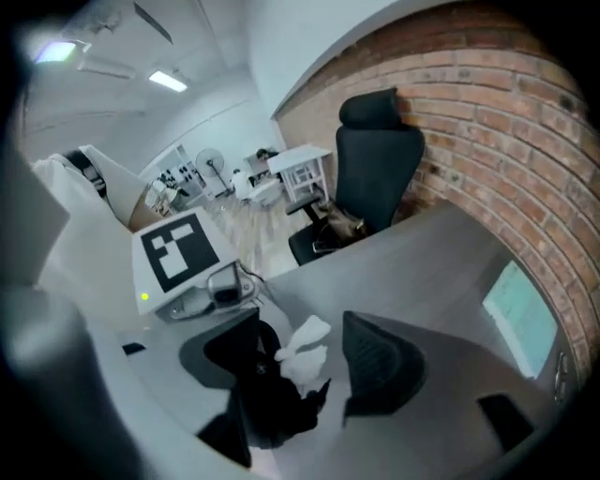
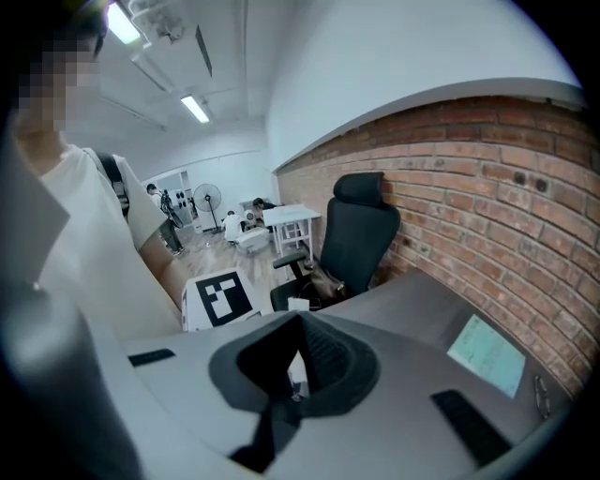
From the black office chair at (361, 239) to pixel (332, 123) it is 0.72 metres.
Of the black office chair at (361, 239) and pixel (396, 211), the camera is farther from the black office chair at (361, 239).
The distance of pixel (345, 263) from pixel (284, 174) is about 2.57 metres.
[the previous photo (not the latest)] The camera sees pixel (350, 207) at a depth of 0.81 metres.
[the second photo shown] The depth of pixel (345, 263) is 0.82 metres.
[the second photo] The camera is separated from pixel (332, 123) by 0.70 metres.
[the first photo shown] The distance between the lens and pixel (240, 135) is 2.90 metres.
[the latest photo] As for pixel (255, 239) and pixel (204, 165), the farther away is pixel (204, 165).
